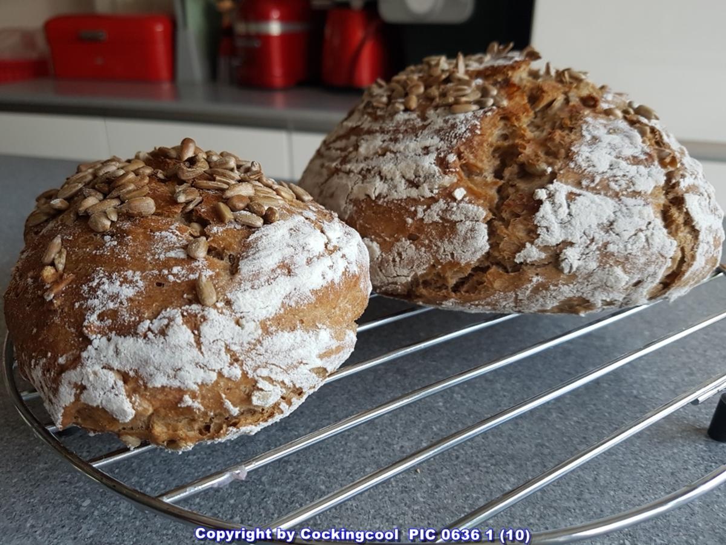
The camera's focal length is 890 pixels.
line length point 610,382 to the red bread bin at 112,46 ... 6.2 ft
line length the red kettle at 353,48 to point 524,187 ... 4.0 ft
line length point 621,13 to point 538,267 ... 3.2 ft
